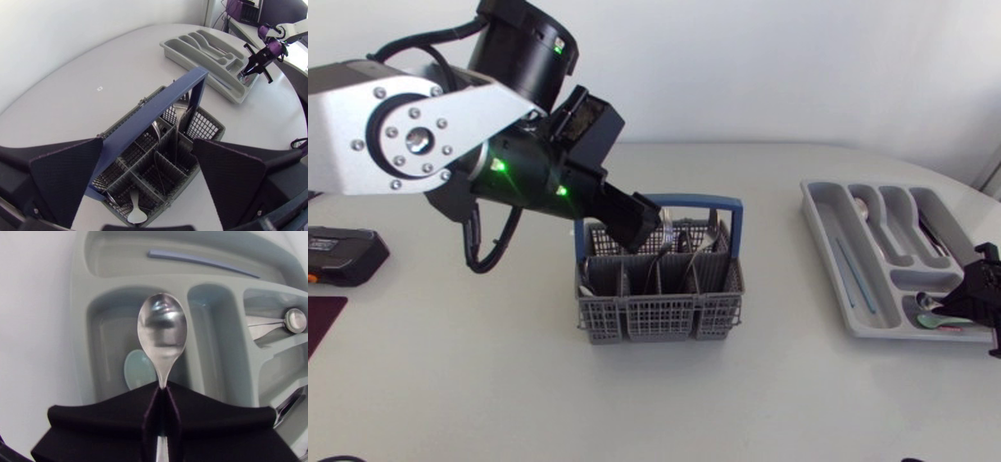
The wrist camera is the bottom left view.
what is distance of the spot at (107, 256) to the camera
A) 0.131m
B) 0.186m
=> A) 0.131m
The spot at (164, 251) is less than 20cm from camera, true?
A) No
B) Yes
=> B) Yes
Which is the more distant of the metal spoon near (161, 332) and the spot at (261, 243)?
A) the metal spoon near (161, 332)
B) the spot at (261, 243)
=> B) the spot at (261, 243)
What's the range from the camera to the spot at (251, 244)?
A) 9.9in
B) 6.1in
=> B) 6.1in
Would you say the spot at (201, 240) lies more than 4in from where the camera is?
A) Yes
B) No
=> A) Yes
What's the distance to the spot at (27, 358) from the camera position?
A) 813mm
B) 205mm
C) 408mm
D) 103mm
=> D) 103mm
